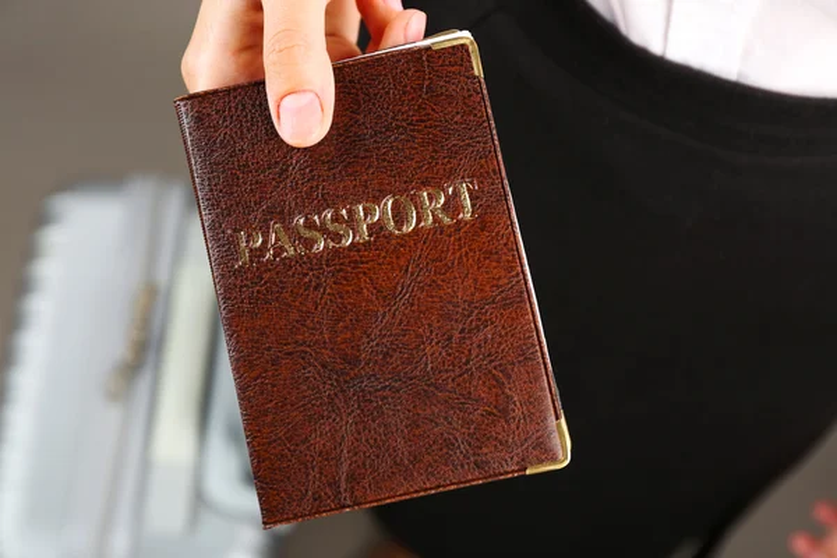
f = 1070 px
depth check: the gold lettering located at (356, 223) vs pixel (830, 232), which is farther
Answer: pixel (830, 232)
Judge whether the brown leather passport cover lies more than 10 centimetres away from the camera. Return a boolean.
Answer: true
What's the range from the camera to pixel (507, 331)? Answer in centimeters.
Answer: approx. 33.1 centimetres
